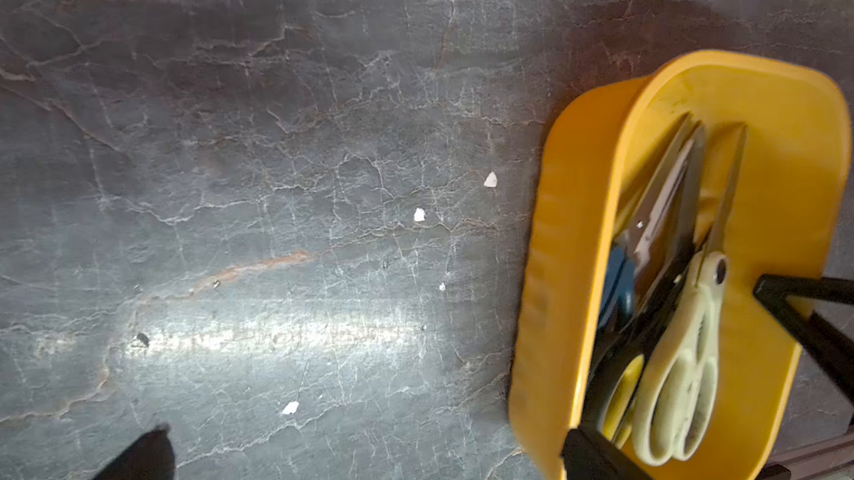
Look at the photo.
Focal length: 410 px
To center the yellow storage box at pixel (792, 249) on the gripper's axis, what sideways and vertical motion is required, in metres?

0.260 m right, 0.040 m down

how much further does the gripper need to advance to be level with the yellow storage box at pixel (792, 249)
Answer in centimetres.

15.1 cm

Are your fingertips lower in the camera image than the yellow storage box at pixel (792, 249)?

yes

